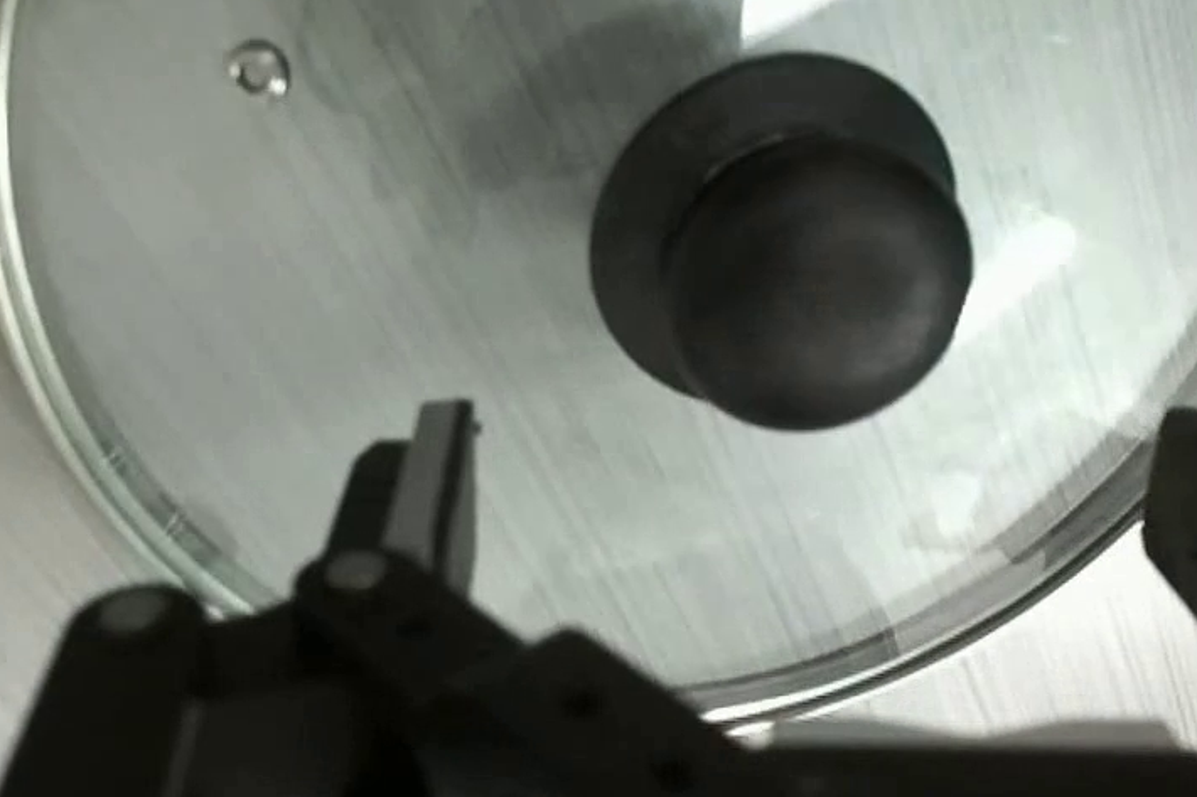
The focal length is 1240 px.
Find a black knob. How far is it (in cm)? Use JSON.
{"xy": [779, 256], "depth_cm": 17.9}
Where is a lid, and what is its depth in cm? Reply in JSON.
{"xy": [592, 41], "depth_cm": 21.7}
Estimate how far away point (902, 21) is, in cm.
22.5
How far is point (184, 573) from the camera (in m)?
0.248
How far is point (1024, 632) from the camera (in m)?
0.291
